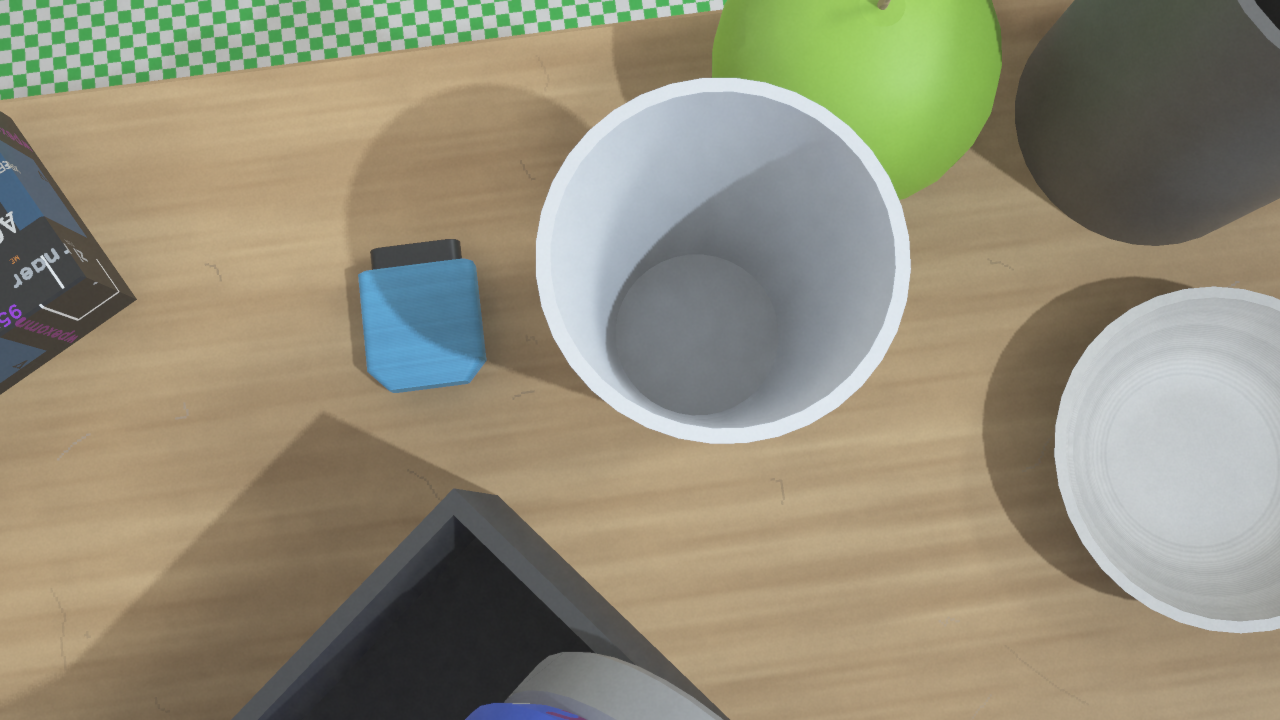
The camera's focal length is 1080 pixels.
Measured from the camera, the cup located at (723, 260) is 0.312 meters away.
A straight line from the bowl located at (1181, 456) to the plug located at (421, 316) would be 0.218 meters long.
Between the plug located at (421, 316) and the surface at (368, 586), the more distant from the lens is the plug located at (421, 316).
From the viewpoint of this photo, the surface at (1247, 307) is 0.294 meters away.
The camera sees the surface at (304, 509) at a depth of 0.305 meters.
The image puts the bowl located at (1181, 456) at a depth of 0.304 meters.
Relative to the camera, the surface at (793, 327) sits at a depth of 0.293 meters.
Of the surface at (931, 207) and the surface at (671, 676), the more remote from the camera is the surface at (931, 207).
